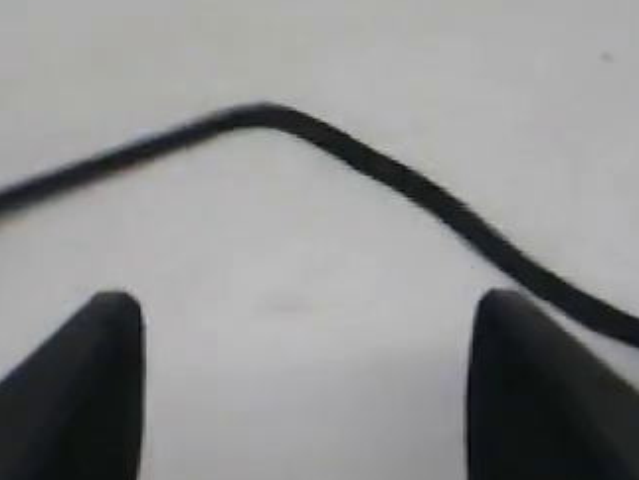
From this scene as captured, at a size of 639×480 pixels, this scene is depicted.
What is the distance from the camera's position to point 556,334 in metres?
0.11

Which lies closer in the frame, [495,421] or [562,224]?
[495,421]

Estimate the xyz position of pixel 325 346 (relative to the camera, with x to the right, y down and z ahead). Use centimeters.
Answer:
(0.1, 2.8, 26.1)

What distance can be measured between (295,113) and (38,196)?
80 mm

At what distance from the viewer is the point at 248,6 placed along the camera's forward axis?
28.1cm

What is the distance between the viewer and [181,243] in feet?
0.90

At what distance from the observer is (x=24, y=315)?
0.28 m

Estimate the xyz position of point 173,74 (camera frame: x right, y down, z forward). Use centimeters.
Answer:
(-4.3, -4.9, 28.2)

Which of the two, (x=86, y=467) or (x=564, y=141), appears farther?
(x=564, y=141)

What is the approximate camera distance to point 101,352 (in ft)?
0.32

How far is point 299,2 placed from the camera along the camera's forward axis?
27.8 centimetres

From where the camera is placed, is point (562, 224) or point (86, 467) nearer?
point (86, 467)

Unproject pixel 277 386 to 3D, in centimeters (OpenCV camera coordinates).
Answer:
(-1.1, 3.8, 26.2)

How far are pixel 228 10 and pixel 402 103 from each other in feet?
0.20

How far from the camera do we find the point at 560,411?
0.295ft

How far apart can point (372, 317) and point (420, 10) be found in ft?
0.28

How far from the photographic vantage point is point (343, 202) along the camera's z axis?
10.44 inches

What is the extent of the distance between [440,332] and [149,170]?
0.09 m

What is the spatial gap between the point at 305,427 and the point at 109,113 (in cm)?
10.7

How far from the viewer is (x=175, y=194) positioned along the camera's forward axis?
0.904 feet

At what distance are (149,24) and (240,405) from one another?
4.52 inches
